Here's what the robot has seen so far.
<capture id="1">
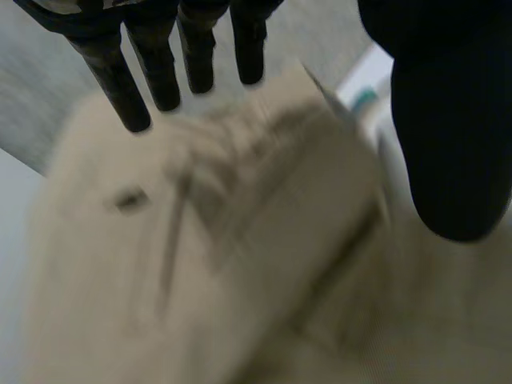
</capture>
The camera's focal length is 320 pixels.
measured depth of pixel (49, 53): 43 centimeters
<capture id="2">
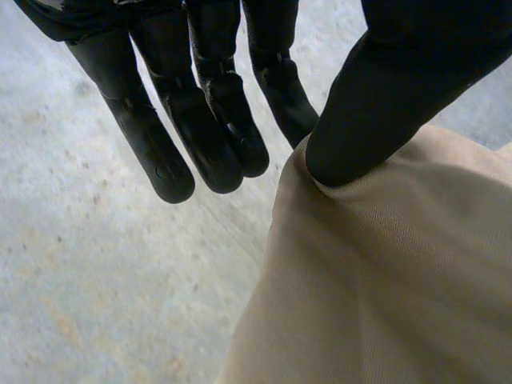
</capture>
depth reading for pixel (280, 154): 78 centimeters
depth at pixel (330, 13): 103 centimeters
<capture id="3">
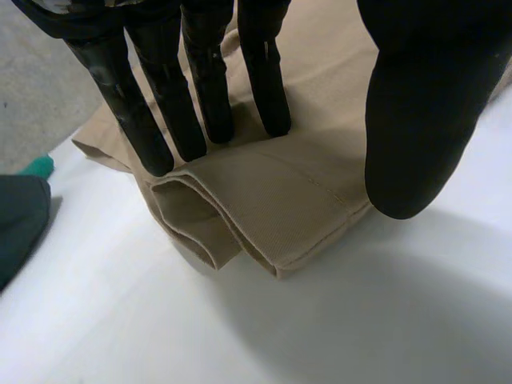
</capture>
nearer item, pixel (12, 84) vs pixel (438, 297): Pixel (438, 297)
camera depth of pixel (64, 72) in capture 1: 44 centimeters
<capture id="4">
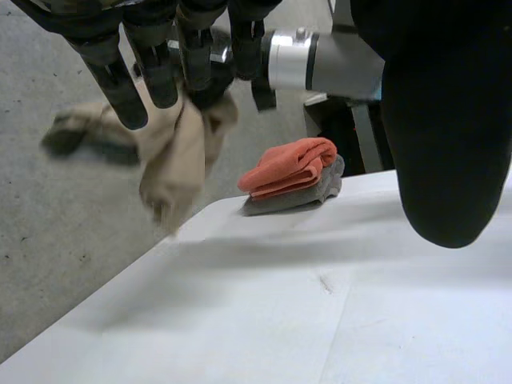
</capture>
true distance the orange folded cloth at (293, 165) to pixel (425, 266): 32 centimeters
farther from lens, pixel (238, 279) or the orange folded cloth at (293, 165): The orange folded cloth at (293, 165)
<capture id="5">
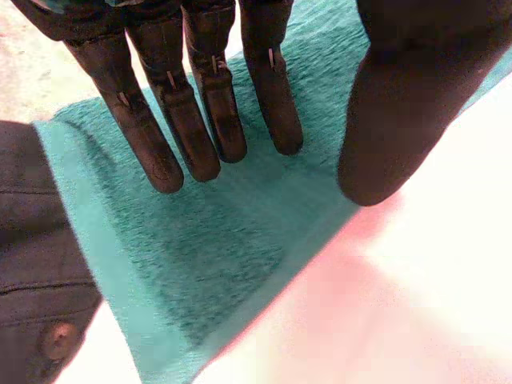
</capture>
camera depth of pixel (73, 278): 16 centimeters
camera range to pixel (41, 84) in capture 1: 44 centimeters
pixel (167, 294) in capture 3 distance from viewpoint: 15 centimeters
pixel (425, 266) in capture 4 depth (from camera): 38 centimeters
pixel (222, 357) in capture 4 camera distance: 36 centimeters
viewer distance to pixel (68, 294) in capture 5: 15 centimeters
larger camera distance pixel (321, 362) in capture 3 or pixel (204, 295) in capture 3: Pixel (204, 295) in capture 3
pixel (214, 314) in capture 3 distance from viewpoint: 14 centimeters
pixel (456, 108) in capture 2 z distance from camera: 92 centimeters
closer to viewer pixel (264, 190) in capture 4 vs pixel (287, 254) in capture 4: Pixel (287, 254) in capture 4
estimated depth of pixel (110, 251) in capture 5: 16 centimeters
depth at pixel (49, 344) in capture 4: 52 centimeters
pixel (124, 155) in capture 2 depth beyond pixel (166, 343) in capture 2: 14 centimeters
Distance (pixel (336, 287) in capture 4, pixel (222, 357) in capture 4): 16 centimeters
